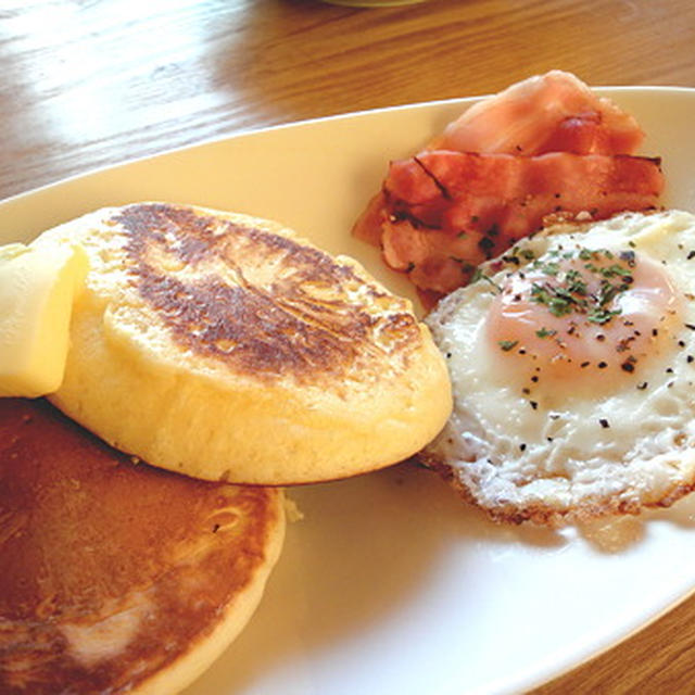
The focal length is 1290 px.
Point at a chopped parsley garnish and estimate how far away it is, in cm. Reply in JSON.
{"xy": [578, 285], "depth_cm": 30.7}
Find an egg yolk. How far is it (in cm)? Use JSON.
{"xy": [582, 320], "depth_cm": 30.0}
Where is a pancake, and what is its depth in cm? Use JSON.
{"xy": [241, 350], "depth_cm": 25.8}
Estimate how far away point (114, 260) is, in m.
0.278
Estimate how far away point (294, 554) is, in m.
0.280
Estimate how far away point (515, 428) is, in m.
0.289
